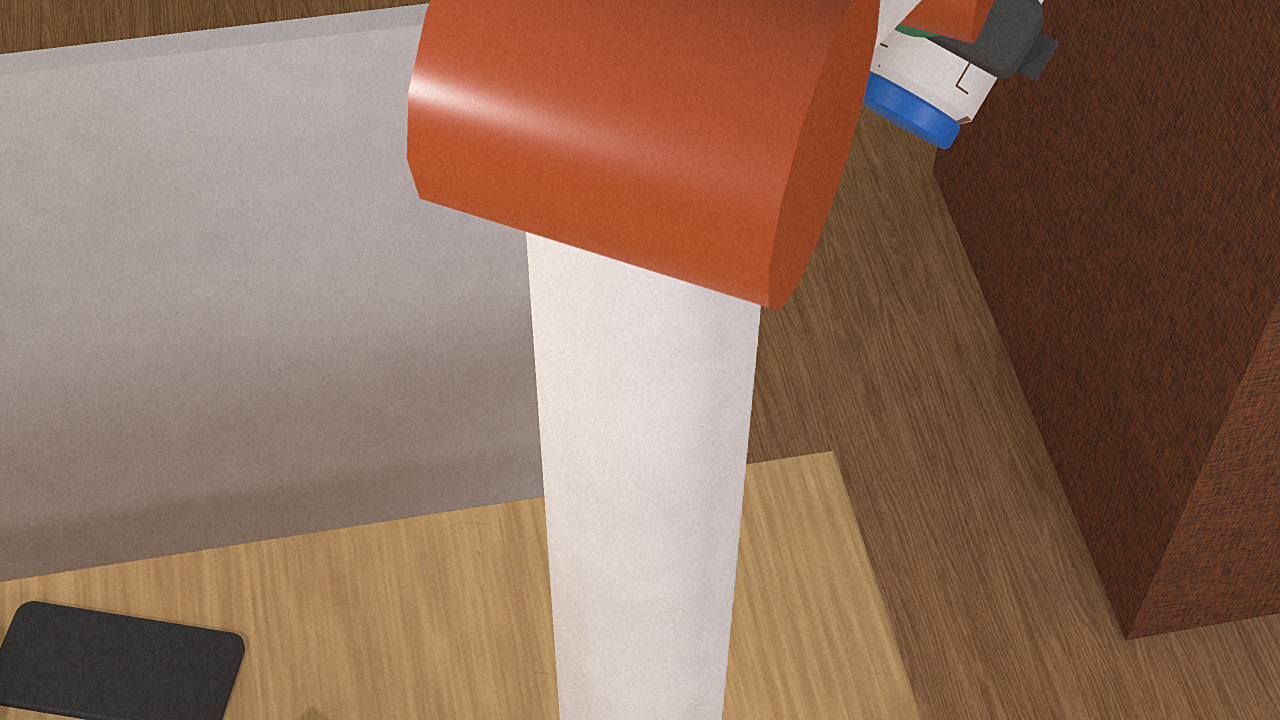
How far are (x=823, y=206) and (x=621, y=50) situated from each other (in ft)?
0.265

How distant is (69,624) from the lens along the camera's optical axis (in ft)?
3.909

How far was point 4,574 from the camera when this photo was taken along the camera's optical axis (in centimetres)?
167.5

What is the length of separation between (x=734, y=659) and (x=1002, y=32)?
1.552 ft

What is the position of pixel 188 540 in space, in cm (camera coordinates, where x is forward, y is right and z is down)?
(169.2, -39.8, 15.9)

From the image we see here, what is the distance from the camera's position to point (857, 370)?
2218 mm

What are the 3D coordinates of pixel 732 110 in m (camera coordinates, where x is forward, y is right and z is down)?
(0.411, 0.020, -0.053)

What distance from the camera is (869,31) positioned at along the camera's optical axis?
1.498 feet

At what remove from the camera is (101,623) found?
1.192m

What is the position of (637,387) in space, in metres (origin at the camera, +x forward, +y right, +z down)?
(0.502, -0.001, 0.007)

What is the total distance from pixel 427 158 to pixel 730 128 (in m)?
0.074

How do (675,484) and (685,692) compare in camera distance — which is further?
(685,692)

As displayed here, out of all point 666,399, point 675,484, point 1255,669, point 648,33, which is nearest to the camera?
point 648,33

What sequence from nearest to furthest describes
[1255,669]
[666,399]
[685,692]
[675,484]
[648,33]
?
[648,33], [666,399], [675,484], [685,692], [1255,669]

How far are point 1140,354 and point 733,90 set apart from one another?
1.518 meters

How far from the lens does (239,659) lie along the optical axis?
46.49 inches

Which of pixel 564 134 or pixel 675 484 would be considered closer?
pixel 564 134

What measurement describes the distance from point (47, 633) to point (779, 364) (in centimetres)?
117.2

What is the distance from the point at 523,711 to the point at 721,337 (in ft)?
2.354

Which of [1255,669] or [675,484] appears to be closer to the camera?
[675,484]

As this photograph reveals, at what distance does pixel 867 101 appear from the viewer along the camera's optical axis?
1009 mm

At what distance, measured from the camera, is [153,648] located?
1182 millimetres

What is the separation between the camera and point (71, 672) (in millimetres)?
1171
